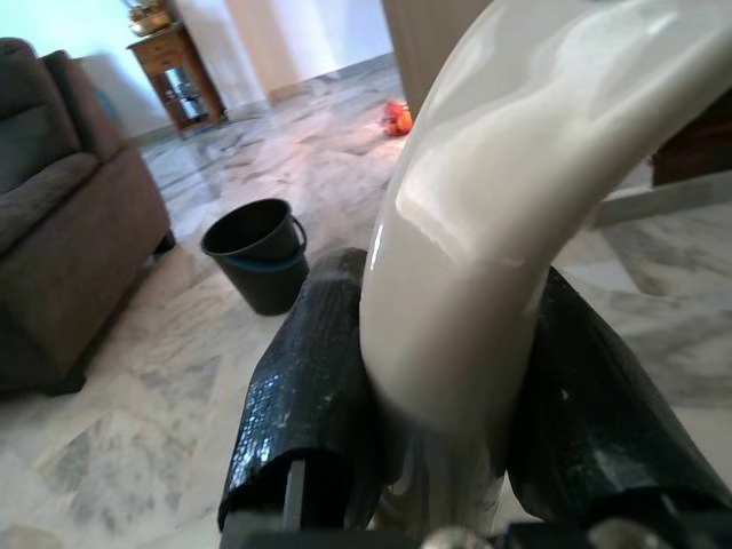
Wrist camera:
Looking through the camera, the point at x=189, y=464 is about 1.06 m away.
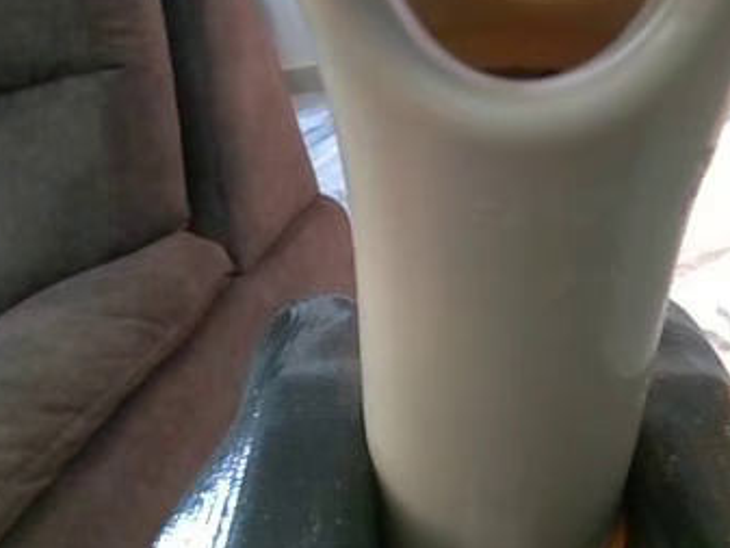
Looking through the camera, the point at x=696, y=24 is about 0.06 m away.
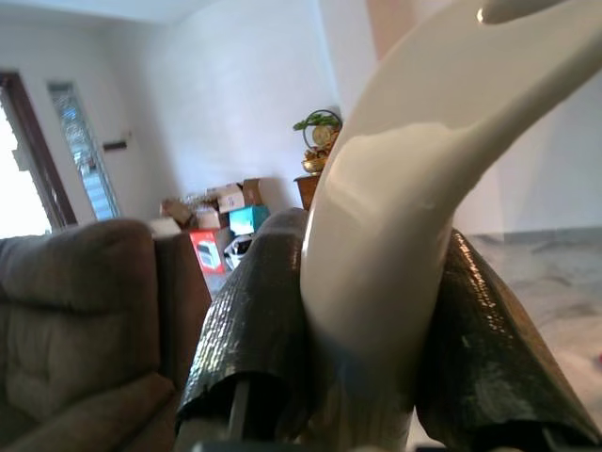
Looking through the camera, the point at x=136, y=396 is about 0.87 m away.
